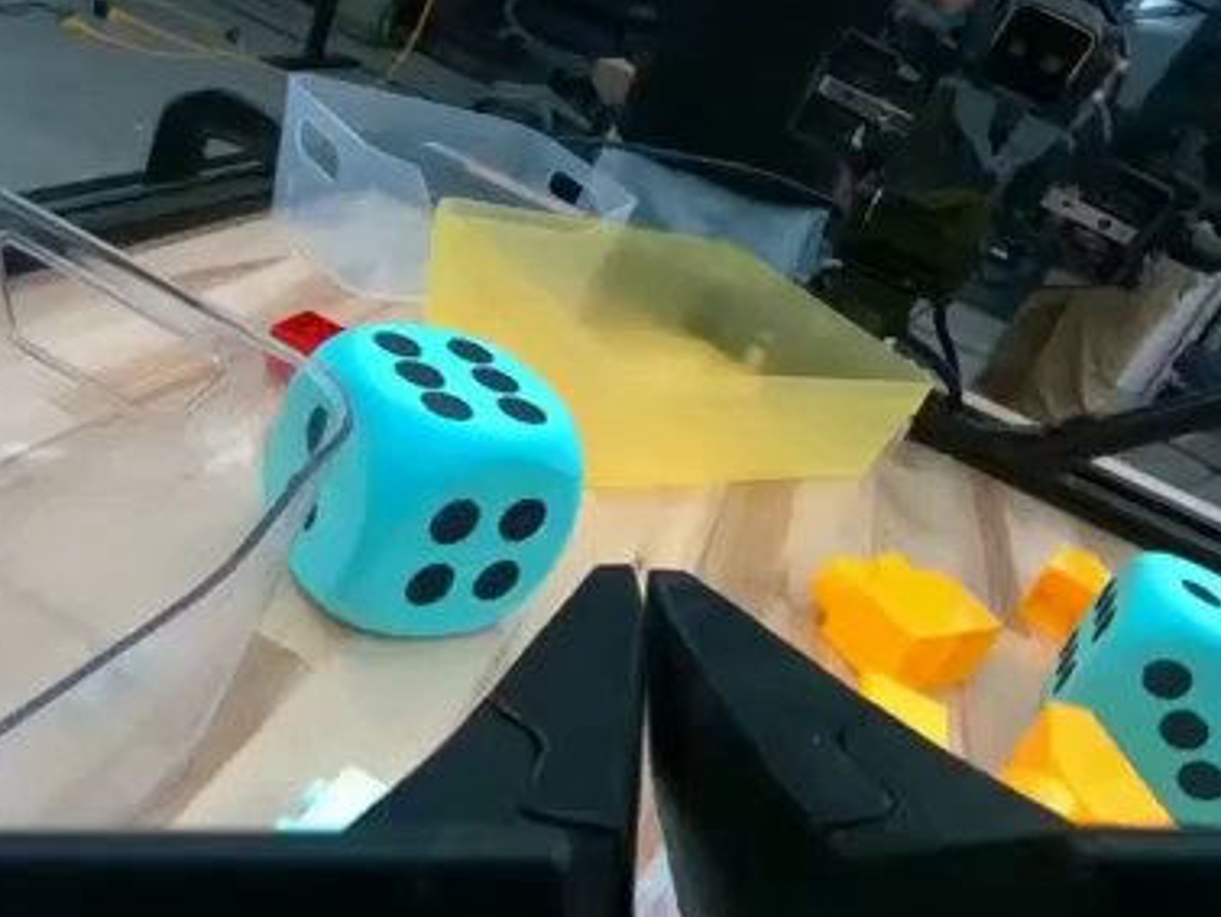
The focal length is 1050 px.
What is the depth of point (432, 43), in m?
4.673
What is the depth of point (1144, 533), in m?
0.698
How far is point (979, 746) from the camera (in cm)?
42.0
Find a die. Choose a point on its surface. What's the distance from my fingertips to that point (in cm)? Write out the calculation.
Where the fingertips would meet: at (651, 621), depth ~ 11.0 cm
Die: at (451, 494), depth ~ 31.7 cm
Forward = object depth - fingertip depth = 31.7 - 11.0 = 20.7 cm
Right of the fingertips ~ -4.1 cm
Down from the fingertips ~ -0.2 cm
Total distance = sqrt(forward**2 + right**2 + down**2) = sqrt(20.7**2 + (-4.1)**2 + (-0.2)**2) = 21.1 cm
